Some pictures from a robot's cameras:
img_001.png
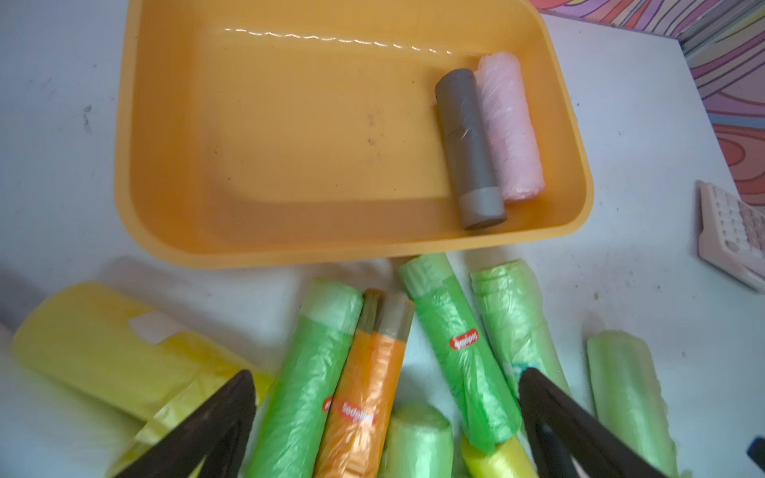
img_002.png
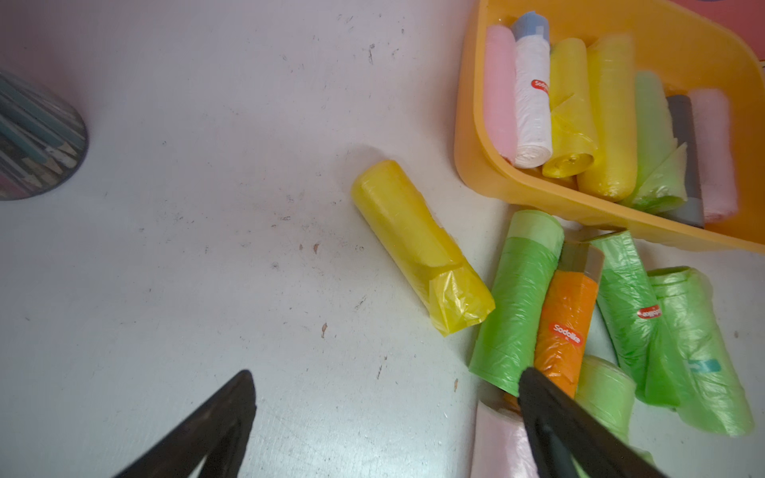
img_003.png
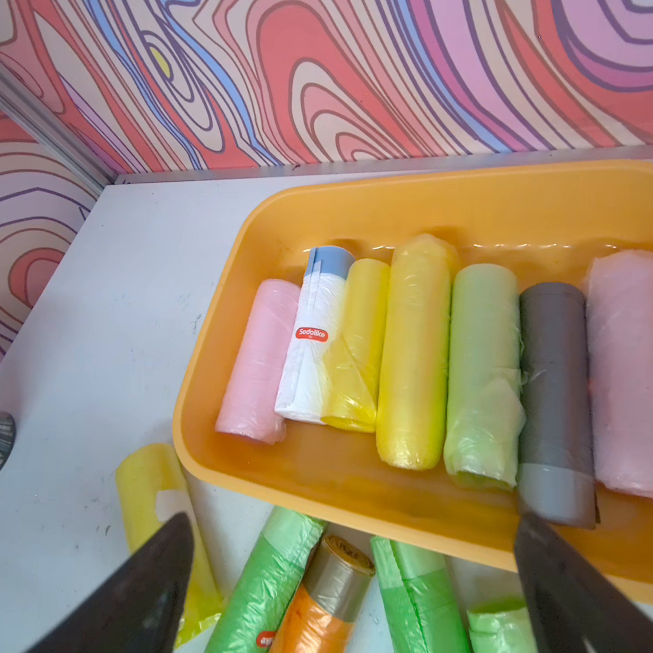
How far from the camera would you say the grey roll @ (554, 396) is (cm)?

23

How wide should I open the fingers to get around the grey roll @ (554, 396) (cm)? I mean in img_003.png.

4

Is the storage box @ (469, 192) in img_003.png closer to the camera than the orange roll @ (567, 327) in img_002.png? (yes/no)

no

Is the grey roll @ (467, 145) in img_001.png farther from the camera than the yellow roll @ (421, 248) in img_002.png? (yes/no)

yes

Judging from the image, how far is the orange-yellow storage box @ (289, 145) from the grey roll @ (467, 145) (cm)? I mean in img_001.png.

17

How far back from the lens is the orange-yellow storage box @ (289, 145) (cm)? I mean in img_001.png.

25

